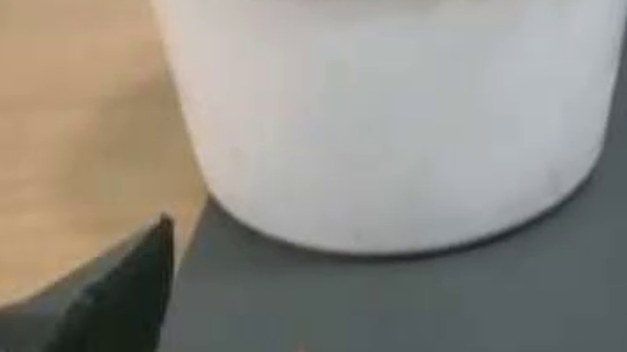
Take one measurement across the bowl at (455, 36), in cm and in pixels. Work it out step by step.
Physical size ≈ 18.3 cm
Opposite edges: (164, 42), (624, 34)
Apparent size = √((624 - 164)² + (42 - 34)²) = 460 px
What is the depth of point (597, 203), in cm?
37.5
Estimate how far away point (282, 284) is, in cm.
34.3
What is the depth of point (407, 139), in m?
0.32
